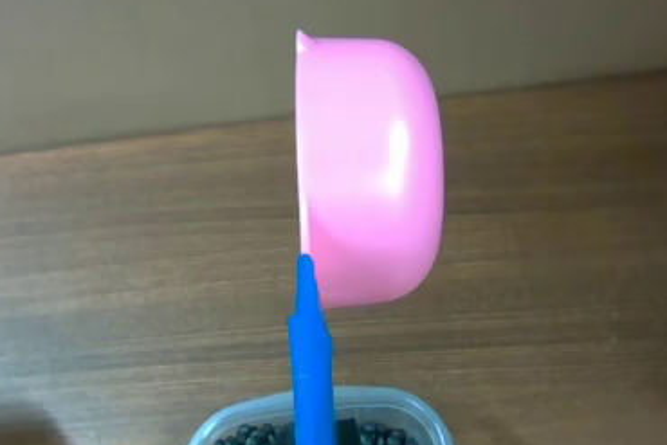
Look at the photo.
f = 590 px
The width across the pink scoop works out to 1.3 inches.
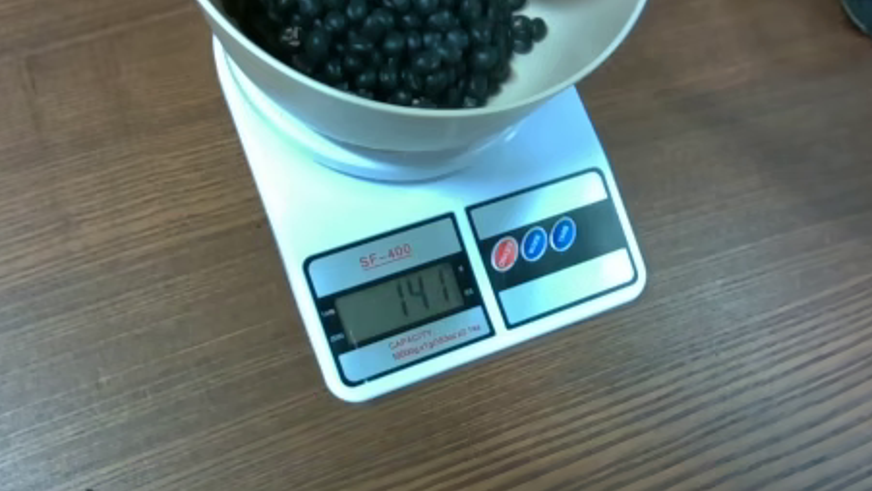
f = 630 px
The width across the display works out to 0.8 inches.
